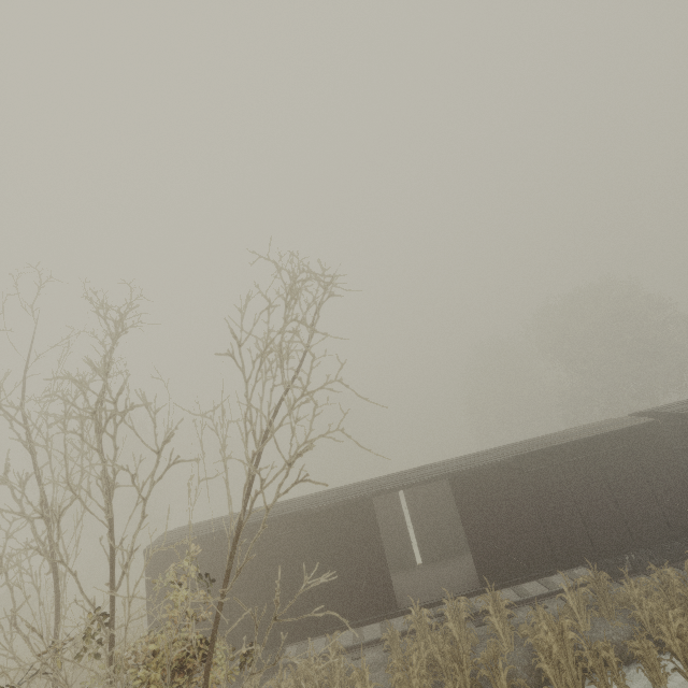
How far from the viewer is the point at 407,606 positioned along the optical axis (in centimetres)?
1098

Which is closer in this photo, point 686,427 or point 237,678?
point 237,678

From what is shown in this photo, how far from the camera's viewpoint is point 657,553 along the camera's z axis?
1168 cm

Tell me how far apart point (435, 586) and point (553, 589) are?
4.04m

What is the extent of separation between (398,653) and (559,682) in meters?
4.26

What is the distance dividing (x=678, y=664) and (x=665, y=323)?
31.9 metres

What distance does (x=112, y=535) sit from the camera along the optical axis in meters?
5.55

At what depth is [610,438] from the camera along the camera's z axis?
40.2 feet

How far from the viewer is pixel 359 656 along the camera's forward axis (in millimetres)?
11125

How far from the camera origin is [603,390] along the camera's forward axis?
33.9m

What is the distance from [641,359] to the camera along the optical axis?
3234 cm

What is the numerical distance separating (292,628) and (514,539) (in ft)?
25.3

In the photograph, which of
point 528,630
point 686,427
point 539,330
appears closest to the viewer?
point 528,630

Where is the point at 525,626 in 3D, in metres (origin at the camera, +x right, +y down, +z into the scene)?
(5.51, 8.58, 10.46)

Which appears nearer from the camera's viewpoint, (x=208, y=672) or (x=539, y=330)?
(x=208, y=672)

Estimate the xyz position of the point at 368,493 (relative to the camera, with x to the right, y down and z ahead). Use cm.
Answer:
(83, 515, 1181)

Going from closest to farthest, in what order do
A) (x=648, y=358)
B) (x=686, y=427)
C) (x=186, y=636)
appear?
(x=186, y=636) → (x=686, y=427) → (x=648, y=358)

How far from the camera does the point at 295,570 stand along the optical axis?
11352 mm

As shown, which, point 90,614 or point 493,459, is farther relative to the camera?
point 493,459
